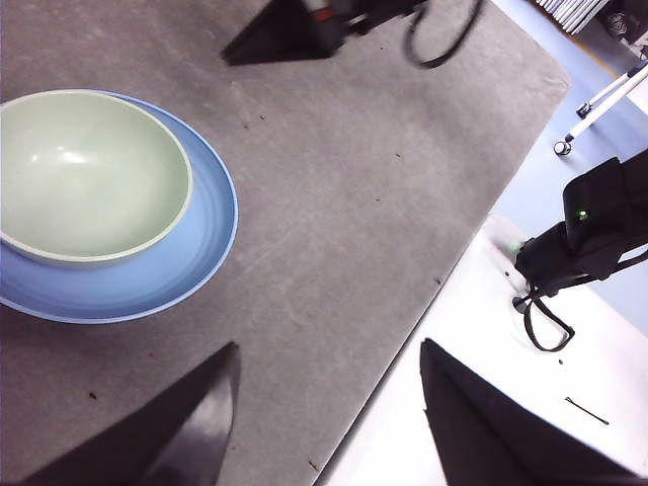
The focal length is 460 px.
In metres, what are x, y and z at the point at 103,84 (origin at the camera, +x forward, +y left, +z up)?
(0.417, 0.205, 0.144)

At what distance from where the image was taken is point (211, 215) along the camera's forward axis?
1.154 feet

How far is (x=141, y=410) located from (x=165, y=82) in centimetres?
42.5

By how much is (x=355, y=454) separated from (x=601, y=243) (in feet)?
0.960

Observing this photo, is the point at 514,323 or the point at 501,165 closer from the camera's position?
the point at 514,323

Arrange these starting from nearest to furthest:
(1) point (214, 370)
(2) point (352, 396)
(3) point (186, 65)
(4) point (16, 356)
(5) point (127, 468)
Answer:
(5) point (127, 468), (1) point (214, 370), (4) point (16, 356), (2) point (352, 396), (3) point (186, 65)

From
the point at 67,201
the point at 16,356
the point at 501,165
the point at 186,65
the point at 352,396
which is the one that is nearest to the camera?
the point at 16,356

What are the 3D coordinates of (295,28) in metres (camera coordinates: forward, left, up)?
(0.397, 0.031, 0.185)

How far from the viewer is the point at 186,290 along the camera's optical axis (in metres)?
0.306

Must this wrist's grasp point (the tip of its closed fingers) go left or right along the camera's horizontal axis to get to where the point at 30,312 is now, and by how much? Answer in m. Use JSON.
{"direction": "left", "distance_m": 0.166}

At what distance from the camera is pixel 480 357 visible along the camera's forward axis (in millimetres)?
452

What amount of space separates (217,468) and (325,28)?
14.22 inches

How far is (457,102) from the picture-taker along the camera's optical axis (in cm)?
65.7

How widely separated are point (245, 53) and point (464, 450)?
39.9 cm

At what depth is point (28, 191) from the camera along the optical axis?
0.312m

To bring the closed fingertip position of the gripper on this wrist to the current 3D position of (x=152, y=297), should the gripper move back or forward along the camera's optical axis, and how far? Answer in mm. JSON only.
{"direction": "forward", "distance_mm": 179}

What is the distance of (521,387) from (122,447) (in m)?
0.453

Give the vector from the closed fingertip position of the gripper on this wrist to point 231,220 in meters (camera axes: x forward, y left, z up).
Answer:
(0.222, 0.076, 0.047)

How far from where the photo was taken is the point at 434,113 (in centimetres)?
62.0

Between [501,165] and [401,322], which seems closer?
[401,322]

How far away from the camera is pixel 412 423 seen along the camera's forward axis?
1.274 ft

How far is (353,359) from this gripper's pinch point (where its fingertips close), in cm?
28.0

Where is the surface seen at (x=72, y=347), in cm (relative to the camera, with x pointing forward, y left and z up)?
(30.9, 17.3, -7.0)

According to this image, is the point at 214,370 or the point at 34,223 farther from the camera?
the point at 34,223

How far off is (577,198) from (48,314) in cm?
44.6

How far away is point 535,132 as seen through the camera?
2.332 feet

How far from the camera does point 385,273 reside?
45.3cm
